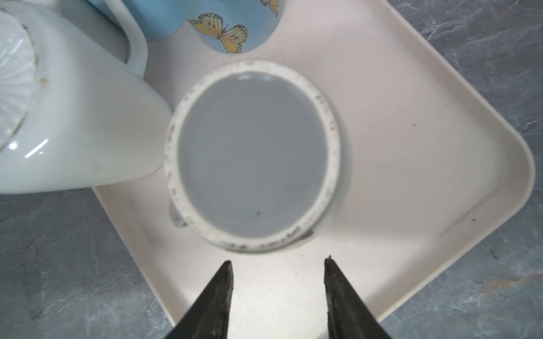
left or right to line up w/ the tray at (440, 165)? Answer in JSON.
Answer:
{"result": "right"}
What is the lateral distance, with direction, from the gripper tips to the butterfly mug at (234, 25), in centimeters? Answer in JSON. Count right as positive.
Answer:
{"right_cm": -3.1}
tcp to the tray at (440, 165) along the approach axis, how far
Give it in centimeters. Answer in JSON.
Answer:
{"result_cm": 6.2}
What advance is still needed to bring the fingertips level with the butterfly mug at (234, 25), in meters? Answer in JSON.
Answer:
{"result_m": 0.102}
